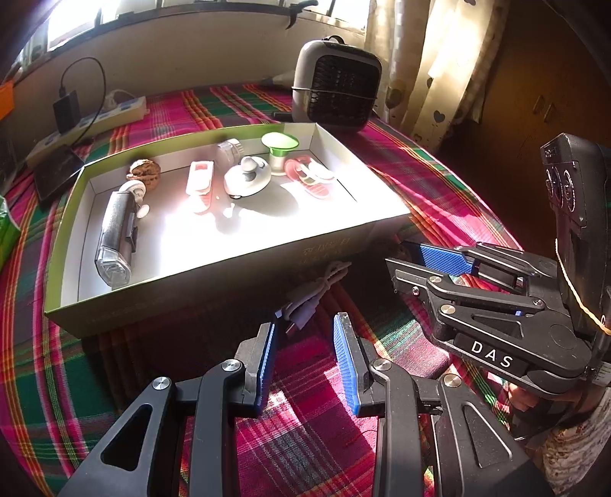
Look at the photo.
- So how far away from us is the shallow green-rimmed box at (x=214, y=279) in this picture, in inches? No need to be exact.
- 4 in
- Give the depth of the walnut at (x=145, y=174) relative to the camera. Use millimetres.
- 151 mm
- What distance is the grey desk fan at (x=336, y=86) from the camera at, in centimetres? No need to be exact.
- 24 cm
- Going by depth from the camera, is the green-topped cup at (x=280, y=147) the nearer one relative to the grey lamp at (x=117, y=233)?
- no
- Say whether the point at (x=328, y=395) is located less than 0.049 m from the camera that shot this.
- no
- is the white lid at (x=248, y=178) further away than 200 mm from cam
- no
